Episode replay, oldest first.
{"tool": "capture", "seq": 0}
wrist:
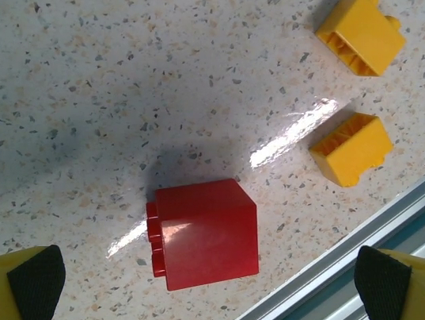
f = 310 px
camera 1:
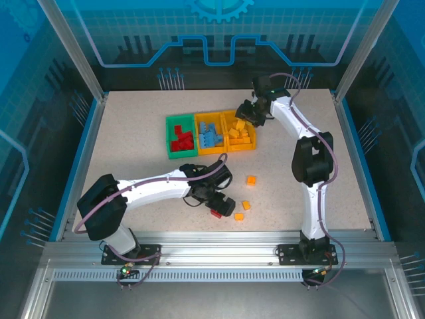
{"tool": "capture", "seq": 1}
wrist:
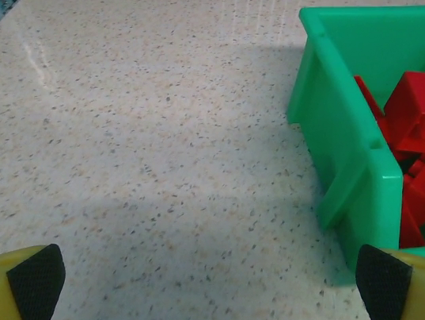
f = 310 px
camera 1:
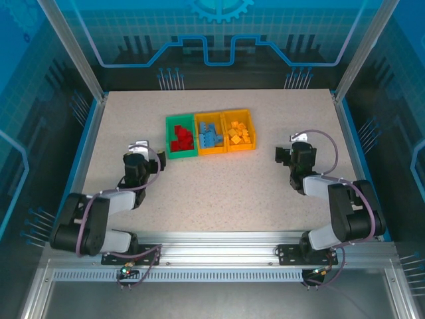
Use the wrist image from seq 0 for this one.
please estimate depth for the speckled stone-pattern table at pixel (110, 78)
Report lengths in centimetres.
13 centimetres
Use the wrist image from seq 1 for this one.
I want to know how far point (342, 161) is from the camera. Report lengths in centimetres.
18 centimetres
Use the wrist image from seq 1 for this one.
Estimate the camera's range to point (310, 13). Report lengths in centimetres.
21 centimetres
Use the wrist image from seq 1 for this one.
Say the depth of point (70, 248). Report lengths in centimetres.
19 centimetres
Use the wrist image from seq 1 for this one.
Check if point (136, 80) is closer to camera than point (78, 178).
No
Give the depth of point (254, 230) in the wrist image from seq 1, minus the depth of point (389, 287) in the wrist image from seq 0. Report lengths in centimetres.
12 centimetres
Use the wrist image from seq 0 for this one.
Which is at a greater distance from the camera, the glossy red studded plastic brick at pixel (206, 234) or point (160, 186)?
Point (160, 186)
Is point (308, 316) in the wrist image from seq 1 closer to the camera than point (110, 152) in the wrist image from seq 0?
No
